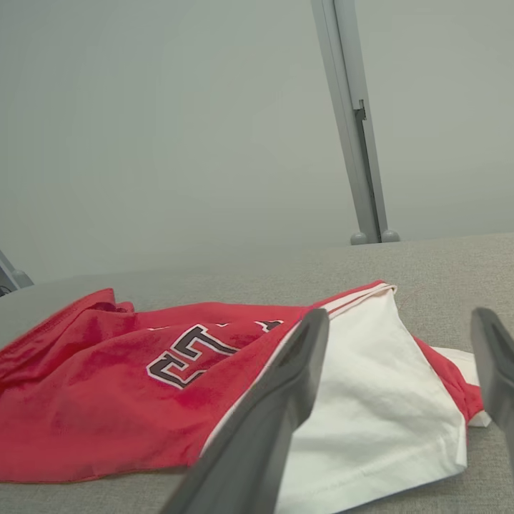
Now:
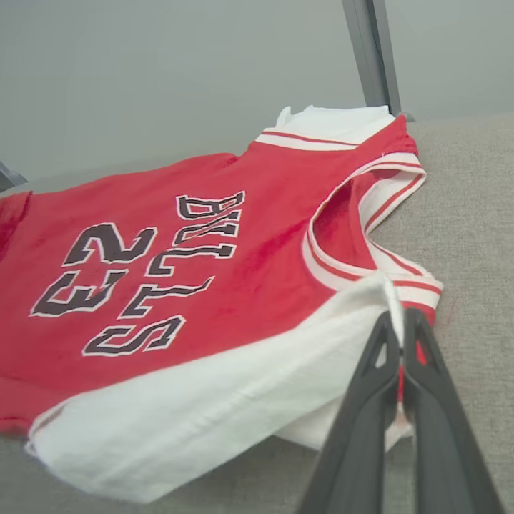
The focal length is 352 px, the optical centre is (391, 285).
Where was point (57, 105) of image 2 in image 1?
[80, 216]
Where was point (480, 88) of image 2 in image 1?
[453, 213]
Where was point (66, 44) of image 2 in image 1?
[101, 168]
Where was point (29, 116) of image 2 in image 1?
[50, 224]
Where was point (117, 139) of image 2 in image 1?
[130, 246]
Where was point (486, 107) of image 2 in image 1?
[458, 228]
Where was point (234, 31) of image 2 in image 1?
[251, 166]
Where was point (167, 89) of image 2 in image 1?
[186, 207]
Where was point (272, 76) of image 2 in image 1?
[279, 201]
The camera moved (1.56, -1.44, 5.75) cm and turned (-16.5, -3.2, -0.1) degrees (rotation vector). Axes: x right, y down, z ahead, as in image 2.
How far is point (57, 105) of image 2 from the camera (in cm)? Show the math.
In image 1: (80, 216)
Lens distortion: too large to triangulate
Depth ≈ 72.4 cm
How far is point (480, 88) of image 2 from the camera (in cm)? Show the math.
In image 1: (453, 213)
Lens distortion: small
With the camera's turn undone = (453, 213) rotated by (16.5, 3.2, 0.1) degrees = (482, 96)
Disparity in y = 96 − 88 = 8 px, too small to triangulate
Depth ≈ 60.3 cm
